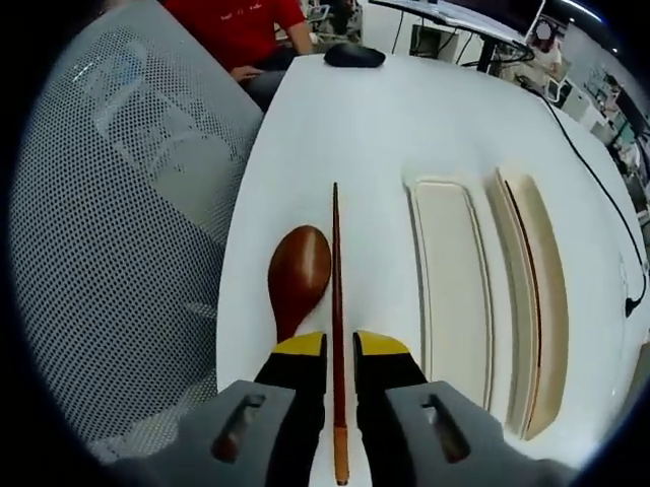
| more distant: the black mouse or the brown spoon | the black mouse |
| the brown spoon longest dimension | 0.064 m |
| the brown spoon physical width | 0.038 m |
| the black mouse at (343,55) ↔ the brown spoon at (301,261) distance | 0.331 m |
